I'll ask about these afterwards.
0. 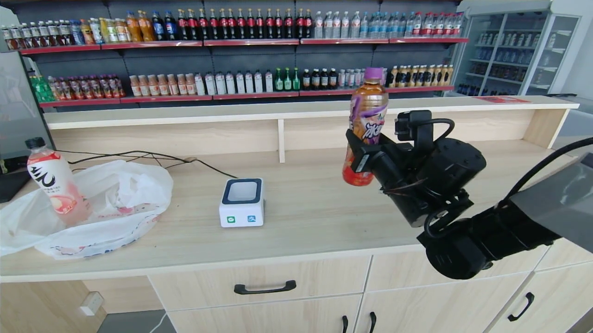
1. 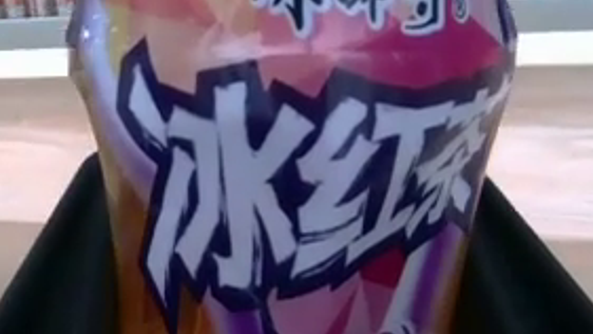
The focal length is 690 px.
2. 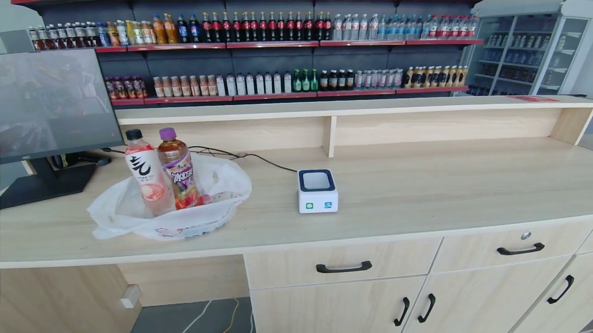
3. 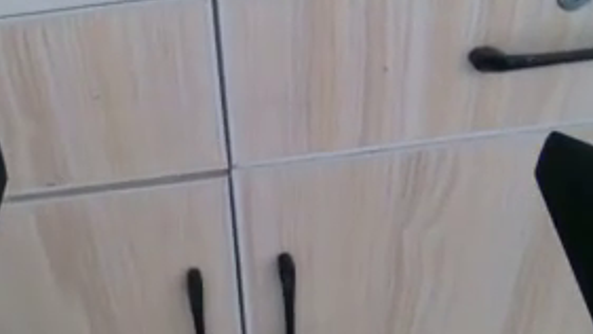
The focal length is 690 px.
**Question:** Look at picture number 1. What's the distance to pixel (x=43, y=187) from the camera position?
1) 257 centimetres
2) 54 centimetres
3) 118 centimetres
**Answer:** 2) 54 centimetres

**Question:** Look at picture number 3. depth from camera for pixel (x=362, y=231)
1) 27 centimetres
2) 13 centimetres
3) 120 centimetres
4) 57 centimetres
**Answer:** 4) 57 centimetres

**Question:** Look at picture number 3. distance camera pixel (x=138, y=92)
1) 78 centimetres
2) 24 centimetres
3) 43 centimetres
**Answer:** 3) 43 centimetres

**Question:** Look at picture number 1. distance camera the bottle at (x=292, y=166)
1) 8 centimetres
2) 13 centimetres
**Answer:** 1) 8 centimetres

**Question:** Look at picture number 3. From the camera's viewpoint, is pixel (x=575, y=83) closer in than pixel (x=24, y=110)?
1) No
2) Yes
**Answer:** 1) No

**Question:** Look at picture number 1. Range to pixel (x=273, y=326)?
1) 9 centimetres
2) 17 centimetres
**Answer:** 1) 9 centimetres

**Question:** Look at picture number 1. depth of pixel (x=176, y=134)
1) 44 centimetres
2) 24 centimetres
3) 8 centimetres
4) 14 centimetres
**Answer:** 3) 8 centimetres

